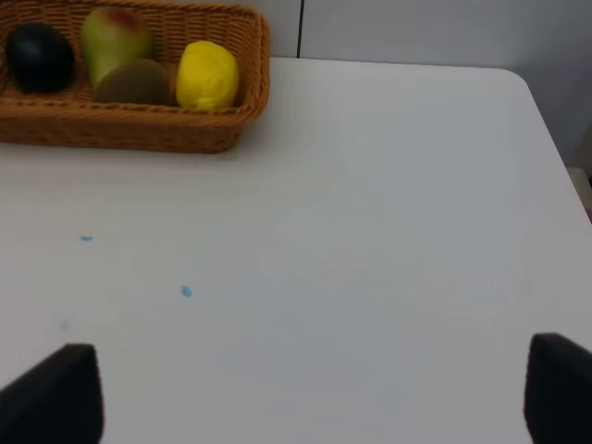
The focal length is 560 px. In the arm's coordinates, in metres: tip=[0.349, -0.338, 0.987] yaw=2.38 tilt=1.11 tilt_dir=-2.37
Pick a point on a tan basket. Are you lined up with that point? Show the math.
Tan basket: pixel (140, 129)
Where the gripper would land if lowered straight down: below the picture
Offset right in the picture ≈ -0.128 m
Offset up in the picture ≈ 0.341 m
Picture right, in the arm's axes = (cos(yaw), sin(yaw)) = (cos(2.38), sin(2.38)) = (-0.724, 0.690)
Picture up, in the arm's axes = (-sin(yaw), cos(yaw)) = (-0.690, -0.724)
Move = offset right × picture right + offset up × picture up = -0.128 × (-0.724, 0.690) + 0.341 × (-0.690, -0.724) = (-0.143, -0.335) m
Goal = tip + move = (0.349, -0.338) + (-0.143, -0.335) = (0.206, -0.673) m
Distance to move = √((-0.143)² + (-0.335)²) = 0.364 m
Lined up (within 0.02 m)? 0.364 ≥ 0.02, so no
